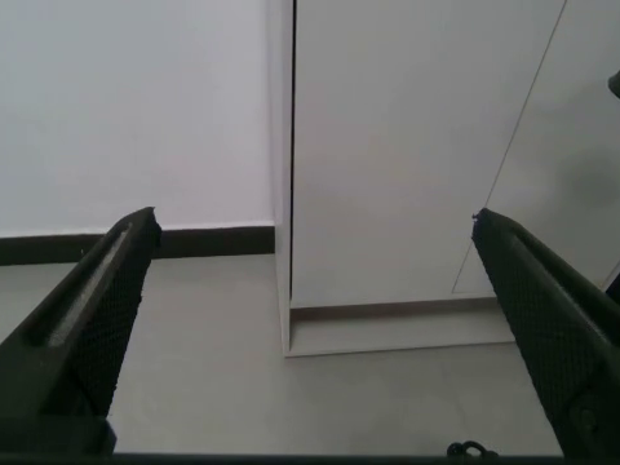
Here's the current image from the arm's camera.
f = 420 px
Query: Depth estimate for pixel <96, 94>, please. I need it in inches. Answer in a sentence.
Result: From the lens, pixel <96, 94> is about 21.4 inches away.
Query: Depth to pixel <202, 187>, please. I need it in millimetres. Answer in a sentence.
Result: The camera is separated from pixel <202, 187> by 648 millimetres.
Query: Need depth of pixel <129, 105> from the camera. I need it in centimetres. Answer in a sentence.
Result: In this image, the depth of pixel <129, 105> is roughly 55.7 centimetres.
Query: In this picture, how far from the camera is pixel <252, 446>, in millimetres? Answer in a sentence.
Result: In this image, the depth of pixel <252, 446> is roughly 512 millimetres.
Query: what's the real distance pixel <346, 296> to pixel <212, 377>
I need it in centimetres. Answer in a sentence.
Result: A string stretched from pixel <346, 296> to pixel <212, 377> would measure 22.2 centimetres.
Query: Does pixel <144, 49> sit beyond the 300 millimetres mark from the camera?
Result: yep
